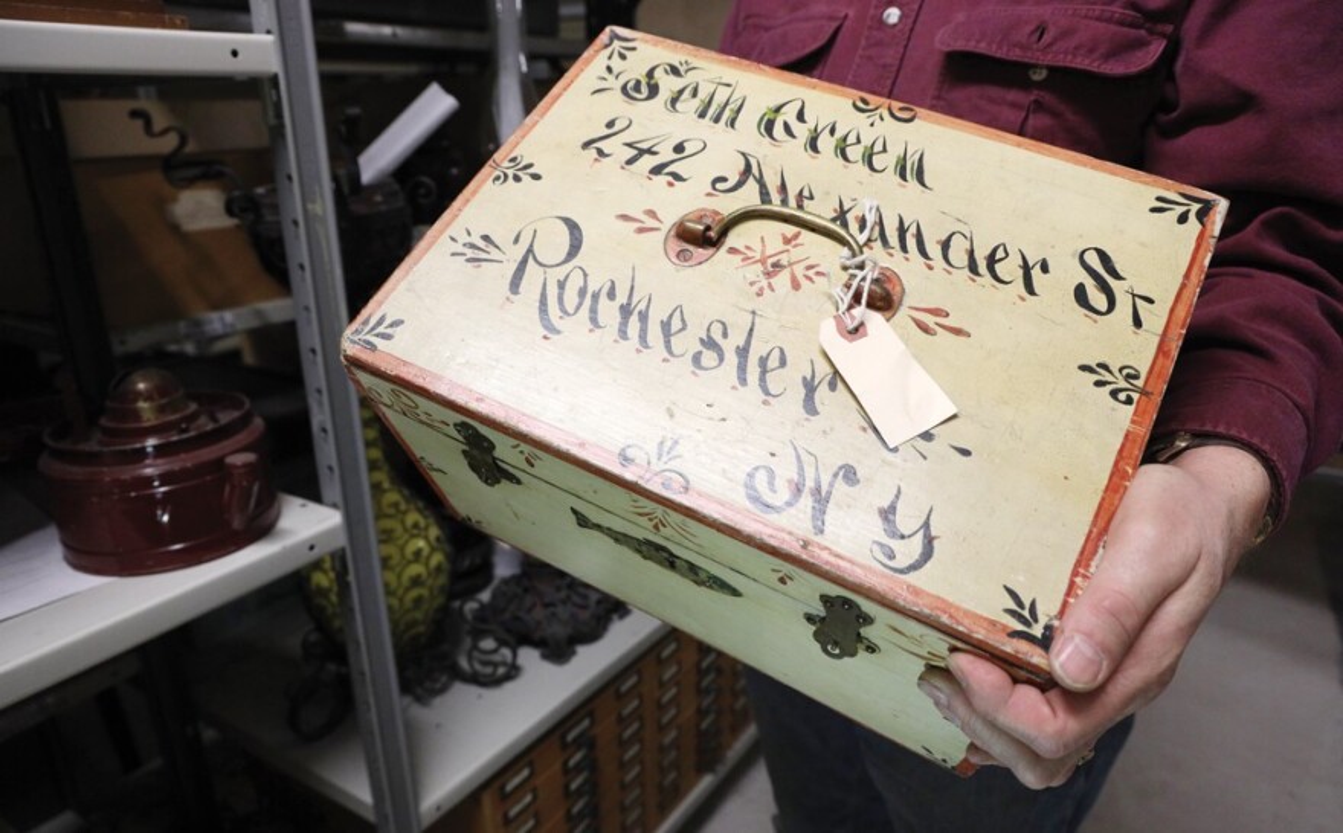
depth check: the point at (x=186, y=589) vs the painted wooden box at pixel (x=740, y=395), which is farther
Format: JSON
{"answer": "point at (x=186, y=589)"}

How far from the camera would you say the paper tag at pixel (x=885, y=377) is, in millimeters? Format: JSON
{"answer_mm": 396}

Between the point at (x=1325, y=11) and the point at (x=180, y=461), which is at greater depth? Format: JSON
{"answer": "point at (x=180, y=461)"}

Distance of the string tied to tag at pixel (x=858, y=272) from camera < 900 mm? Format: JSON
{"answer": true}

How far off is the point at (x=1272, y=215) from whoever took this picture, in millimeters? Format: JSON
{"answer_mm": 437}

